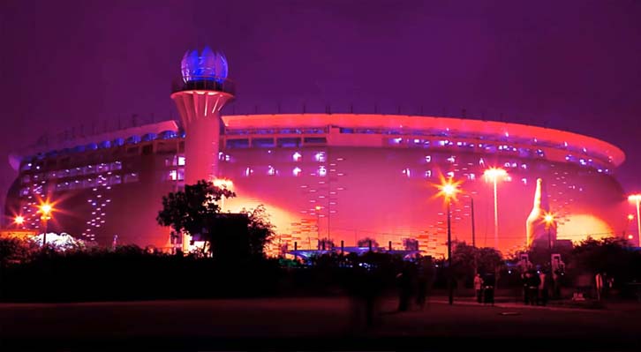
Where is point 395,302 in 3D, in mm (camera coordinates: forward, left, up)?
(28484, -3001, -5079)

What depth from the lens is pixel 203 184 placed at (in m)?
54.8

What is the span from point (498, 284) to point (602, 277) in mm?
12476

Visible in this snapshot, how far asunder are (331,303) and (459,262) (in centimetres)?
2484

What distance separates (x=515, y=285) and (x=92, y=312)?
85.3ft

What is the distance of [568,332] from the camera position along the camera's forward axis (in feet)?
49.2

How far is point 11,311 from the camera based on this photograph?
22.5 metres

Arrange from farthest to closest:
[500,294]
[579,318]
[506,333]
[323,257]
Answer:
[323,257], [500,294], [579,318], [506,333]

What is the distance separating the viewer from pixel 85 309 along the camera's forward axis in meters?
23.8

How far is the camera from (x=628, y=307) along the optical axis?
83.8 feet

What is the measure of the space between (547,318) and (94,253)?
22.1 m

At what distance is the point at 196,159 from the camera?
73.4 metres

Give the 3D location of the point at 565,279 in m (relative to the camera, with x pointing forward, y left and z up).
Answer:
(41.69, -14.43, -6.08)

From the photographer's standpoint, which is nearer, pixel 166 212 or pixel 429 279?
pixel 429 279

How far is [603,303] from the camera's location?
27328 mm

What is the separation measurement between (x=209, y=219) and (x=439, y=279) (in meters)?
16.2

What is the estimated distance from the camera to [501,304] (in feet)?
91.7

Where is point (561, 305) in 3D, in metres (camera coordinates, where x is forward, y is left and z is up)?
(26.70, -9.07, -4.89)

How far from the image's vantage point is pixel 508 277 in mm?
45500

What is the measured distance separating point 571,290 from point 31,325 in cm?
2951

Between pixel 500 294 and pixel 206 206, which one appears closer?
pixel 500 294

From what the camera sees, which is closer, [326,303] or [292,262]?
[326,303]

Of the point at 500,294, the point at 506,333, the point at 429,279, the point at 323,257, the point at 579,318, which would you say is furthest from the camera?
the point at 323,257
